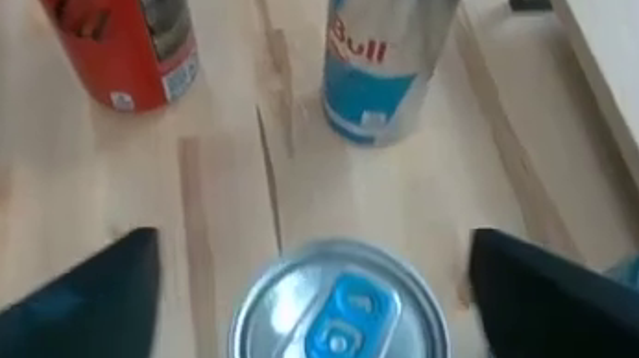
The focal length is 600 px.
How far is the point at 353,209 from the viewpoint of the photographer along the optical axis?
30.0cm

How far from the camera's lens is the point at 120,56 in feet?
0.87

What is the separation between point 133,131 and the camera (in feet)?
1.03

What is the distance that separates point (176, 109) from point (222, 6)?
76 mm

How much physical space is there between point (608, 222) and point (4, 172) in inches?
12.00

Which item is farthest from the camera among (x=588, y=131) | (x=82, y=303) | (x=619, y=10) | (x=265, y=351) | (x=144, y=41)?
(x=588, y=131)

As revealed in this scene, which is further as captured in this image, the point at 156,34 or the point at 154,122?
the point at 154,122

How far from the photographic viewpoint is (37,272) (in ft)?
0.91

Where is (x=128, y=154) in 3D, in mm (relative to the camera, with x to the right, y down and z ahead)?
(-101, -13, 307)

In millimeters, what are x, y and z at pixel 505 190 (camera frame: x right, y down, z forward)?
(92, 6, 307)

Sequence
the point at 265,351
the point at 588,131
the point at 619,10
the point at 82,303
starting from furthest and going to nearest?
the point at 588,131
the point at 619,10
the point at 265,351
the point at 82,303

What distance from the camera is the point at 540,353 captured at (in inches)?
3.44

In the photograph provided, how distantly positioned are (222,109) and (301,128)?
0.04m

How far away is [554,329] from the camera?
8.3cm

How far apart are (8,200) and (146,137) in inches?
3.01

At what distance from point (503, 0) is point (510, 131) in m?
0.09

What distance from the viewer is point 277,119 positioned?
320 millimetres

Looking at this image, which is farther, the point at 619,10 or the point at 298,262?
the point at 619,10

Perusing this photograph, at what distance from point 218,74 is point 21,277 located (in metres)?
0.15

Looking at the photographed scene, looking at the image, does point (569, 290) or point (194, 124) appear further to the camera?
point (194, 124)

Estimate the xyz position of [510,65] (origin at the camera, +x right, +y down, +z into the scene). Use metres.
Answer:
(0.106, -0.064, 0.340)

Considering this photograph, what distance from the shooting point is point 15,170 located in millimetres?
301

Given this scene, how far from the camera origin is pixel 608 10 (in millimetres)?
302
